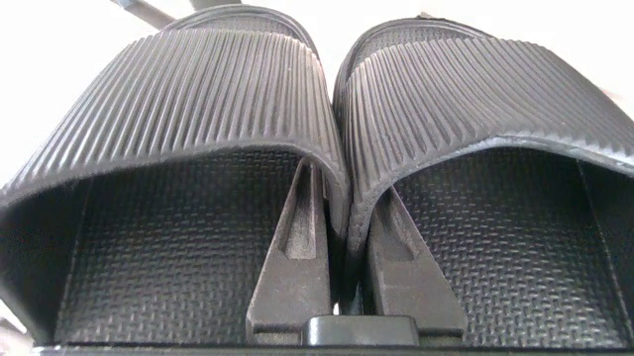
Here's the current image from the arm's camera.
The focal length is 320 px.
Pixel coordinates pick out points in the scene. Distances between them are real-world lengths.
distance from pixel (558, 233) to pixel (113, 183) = 15.6 cm
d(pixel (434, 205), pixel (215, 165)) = 8.1 cm
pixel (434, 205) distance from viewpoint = 11.6 cm
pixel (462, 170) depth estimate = 12.2 cm
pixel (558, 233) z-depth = 11.1 cm
